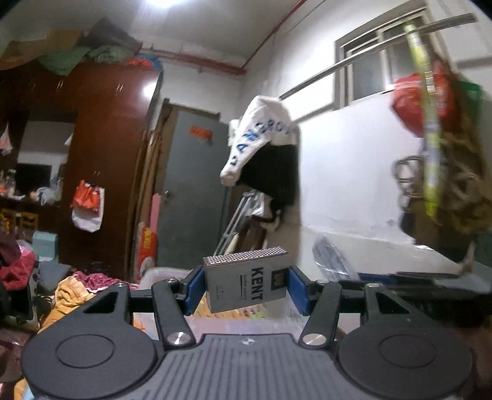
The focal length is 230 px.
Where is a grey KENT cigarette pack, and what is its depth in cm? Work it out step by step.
Location: (246, 282)
Edges: (205, 285), (287, 274)
Size in the image = sqrt((287 - 205)^2 + (285 - 274)^2) = 83 px
Physical size ≈ 5.2 cm
Depth = focal length * physical size / size in the image = 230 * 5.2 / 83 = 14.4 cm
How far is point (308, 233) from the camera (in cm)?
123.6
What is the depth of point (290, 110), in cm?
155.4
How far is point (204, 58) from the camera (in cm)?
251.7
